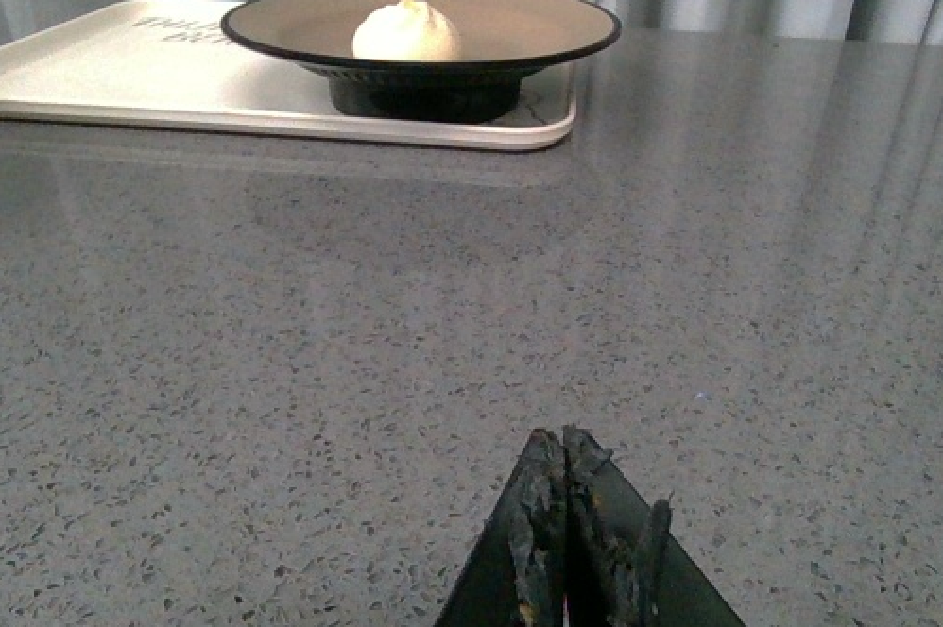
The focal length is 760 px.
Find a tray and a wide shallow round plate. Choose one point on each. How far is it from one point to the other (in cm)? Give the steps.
Tray: pixel (150, 63), depth ≈ 52.8 cm
Wide shallow round plate: pixel (514, 29), depth ≈ 49.2 cm
Gap across the image ≈ 25.6 cm
Depth gap = 52.8 − 49.2 = 3.6 cm
Straight-line distance = √(gap across the image² + depth gap²) = √(25.6² + 3.6²) = 25.9 cm
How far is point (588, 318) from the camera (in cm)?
26.1
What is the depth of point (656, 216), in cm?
33.3
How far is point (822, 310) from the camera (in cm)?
26.8
